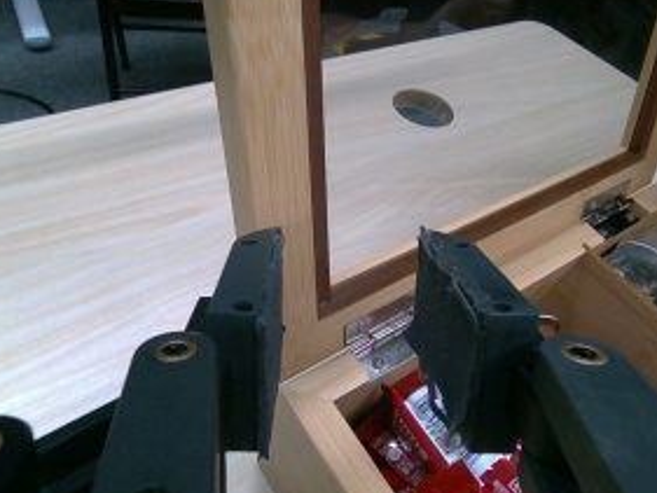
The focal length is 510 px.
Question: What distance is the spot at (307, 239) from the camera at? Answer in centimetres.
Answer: 14

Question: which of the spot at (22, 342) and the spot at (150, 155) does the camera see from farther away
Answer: spot at (150, 155)

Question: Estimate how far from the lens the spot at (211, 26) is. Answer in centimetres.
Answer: 11

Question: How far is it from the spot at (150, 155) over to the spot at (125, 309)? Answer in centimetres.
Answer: 11

